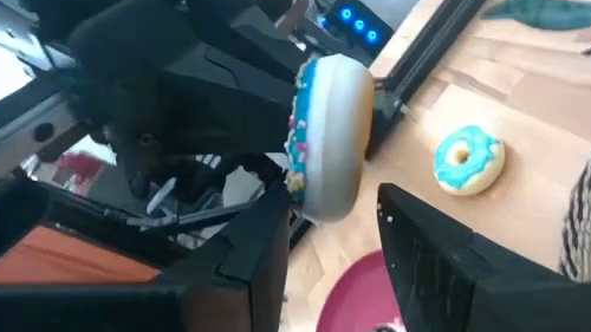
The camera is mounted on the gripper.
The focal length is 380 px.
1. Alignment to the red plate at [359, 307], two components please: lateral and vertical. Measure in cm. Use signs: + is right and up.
[5.6, -30.6]
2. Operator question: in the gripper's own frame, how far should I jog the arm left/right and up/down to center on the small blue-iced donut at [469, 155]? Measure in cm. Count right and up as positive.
[17.1, -11.3]
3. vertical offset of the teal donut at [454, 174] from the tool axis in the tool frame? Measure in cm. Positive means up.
-13.5
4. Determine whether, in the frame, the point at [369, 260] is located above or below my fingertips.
below
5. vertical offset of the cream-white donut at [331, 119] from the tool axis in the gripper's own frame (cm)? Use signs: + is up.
2.5
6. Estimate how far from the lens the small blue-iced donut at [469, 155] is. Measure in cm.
42.1
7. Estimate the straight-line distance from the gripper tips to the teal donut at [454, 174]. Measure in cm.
35.6
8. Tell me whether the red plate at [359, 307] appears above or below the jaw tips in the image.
below
